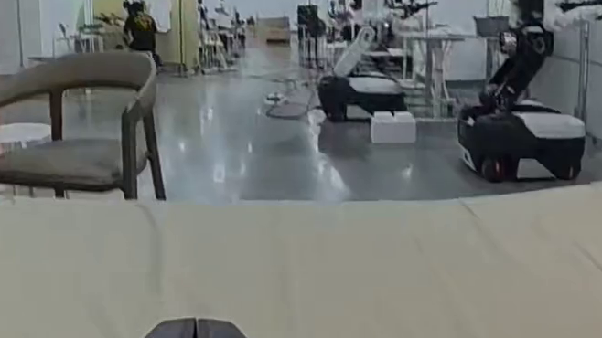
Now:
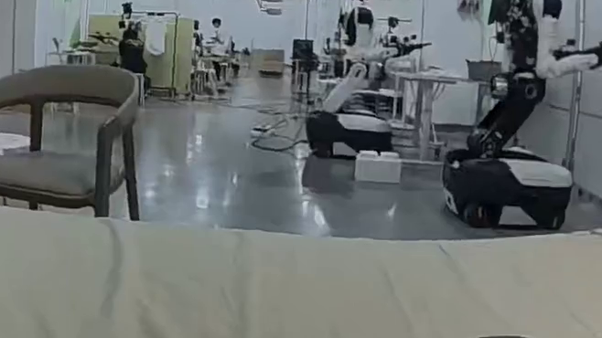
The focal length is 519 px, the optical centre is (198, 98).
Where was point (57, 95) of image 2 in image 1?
[72, 82]
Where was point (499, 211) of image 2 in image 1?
[516, 164]
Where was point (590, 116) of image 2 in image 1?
[599, 66]
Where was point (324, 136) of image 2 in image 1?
[337, 101]
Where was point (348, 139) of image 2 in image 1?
[361, 102]
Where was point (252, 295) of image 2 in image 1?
[291, 265]
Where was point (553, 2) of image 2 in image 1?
out of view
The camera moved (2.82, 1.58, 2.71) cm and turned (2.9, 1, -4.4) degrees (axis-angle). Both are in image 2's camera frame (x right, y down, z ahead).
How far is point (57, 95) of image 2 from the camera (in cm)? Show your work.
Same point in image 1: (72, 82)
Lens distortion: small
Corrected for the turn = (72, 82) rotated by (-2.9, -1, 4.4) degrees = (63, 98)
Shift in x = 63 - 57 = 6 px, too small to triangulate
Depth ≈ 182.3 cm
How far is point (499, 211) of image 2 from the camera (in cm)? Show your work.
Same point in image 1: (516, 164)
Lens distortion: too large to triangulate
Depth ≈ 232.4 cm
